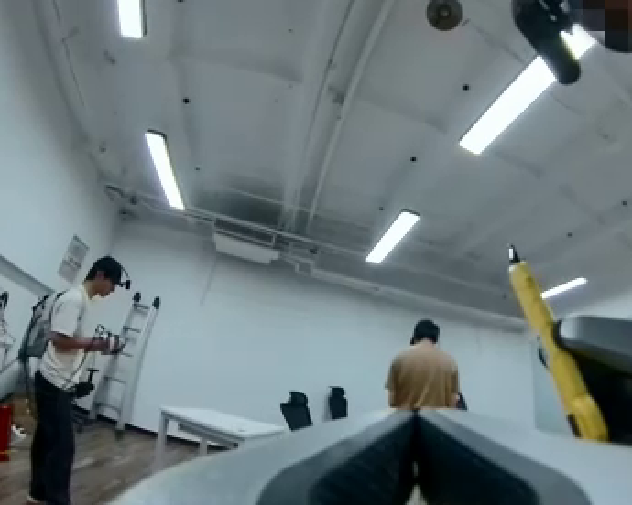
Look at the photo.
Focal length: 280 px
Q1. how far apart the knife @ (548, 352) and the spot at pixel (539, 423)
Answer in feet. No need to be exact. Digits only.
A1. 19

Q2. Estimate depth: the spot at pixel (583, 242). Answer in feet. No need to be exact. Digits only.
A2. 10

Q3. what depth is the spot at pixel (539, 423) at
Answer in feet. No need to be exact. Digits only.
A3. 11

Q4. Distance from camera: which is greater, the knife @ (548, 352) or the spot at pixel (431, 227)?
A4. spot at pixel (431, 227)

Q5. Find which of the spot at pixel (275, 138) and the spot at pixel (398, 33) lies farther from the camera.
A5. spot at pixel (275, 138)

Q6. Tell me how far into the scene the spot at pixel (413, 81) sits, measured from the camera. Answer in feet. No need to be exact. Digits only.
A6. 7

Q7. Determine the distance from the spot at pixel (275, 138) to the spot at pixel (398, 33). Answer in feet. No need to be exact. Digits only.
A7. 5

